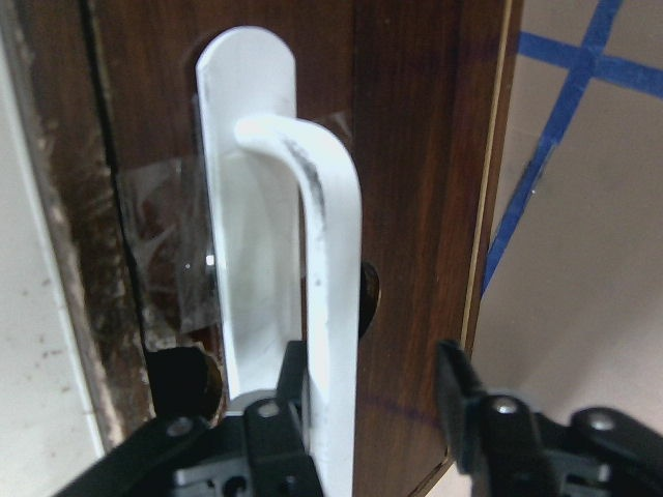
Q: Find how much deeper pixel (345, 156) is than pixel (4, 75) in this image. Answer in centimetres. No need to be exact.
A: 3
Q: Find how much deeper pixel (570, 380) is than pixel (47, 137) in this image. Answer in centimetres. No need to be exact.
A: 17
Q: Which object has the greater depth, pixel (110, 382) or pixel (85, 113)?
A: pixel (110, 382)
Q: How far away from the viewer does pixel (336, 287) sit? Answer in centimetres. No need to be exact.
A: 12
